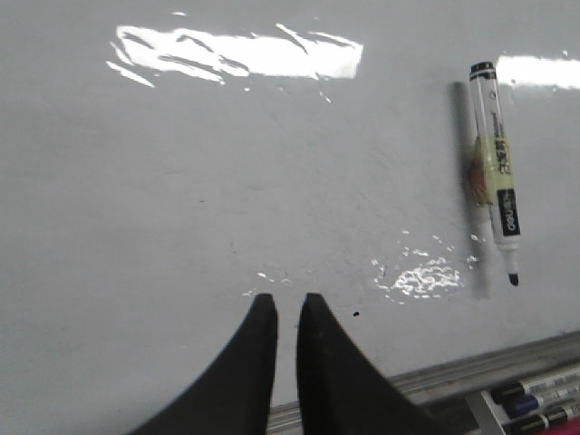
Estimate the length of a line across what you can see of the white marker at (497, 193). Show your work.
True size ≈ 14.6 cm
Opposite edges: (477, 64), (511, 283)
Size in the image = √((511 − 477)² + (283 − 64)²) = 222 px
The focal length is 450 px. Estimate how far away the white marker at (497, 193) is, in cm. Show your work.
Depth = focal length × true size ÷ size in the image = 450 × 14.6 ÷ 222 = 29.6 cm
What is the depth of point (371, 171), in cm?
27.6
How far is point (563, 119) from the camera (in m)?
0.33
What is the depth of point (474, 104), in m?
0.30
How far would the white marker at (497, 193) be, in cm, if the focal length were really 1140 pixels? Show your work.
Depth = focal length × true size ÷ size in the image = 1140 × 14.6 ÷ 222 = 75.0 cm
